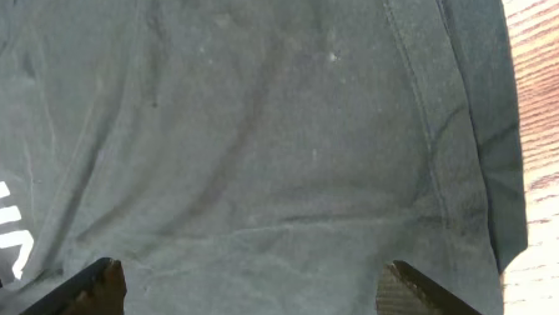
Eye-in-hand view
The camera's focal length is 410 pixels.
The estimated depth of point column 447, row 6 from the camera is 19.4 cm.
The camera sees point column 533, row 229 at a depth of 21.5 cm.
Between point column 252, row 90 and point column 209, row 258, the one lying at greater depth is point column 209, row 258.
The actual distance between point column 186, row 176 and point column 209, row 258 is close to 7.0 cm.
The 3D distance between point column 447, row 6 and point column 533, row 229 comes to 12.0 cm.
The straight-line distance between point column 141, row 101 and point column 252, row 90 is 9.7 cm.
